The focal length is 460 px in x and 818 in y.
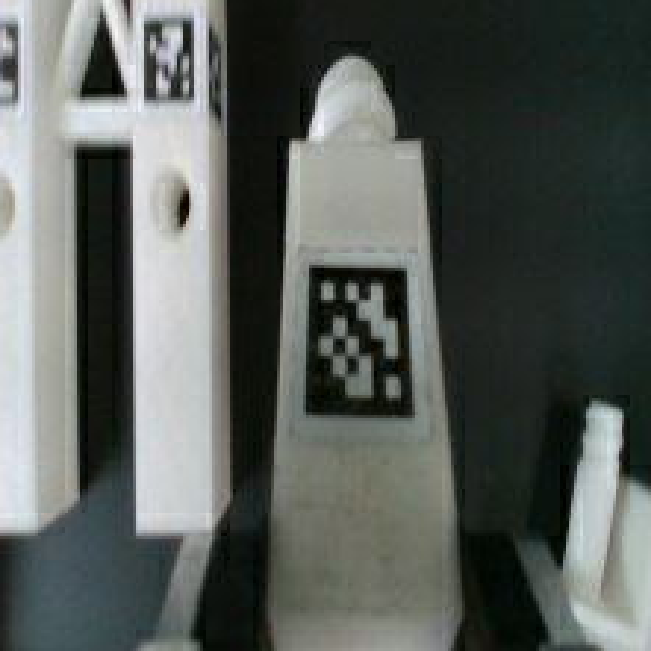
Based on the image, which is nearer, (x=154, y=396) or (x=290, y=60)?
(x=154, y=396)

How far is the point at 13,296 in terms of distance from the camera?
0.187m

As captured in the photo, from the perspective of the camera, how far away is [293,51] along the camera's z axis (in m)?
0.208

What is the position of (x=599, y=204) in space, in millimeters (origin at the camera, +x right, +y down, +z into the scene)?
(121, -30, 205)

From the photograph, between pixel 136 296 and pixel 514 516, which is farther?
pixel 514 516

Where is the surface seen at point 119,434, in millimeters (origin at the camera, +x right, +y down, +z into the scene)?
(-94, 28, 214)

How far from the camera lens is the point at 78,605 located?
217 mm

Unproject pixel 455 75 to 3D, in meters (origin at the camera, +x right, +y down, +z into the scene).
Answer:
(0.058, -0.063, 0.206)

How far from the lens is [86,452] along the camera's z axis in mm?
215

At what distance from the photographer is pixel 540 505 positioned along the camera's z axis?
20.9cm

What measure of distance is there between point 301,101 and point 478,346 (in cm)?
10.0

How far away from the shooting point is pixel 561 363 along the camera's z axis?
0.207 metres

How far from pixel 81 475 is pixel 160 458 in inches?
2.27

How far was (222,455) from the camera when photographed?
0.654 feet

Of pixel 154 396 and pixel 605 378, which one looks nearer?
pixel 154 396

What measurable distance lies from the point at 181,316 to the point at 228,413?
38mm

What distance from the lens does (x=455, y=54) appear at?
0.206 m

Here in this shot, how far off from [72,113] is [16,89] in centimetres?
2.0

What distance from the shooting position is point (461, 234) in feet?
0.680

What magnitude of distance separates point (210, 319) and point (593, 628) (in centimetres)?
16.9

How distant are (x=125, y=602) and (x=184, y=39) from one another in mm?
143
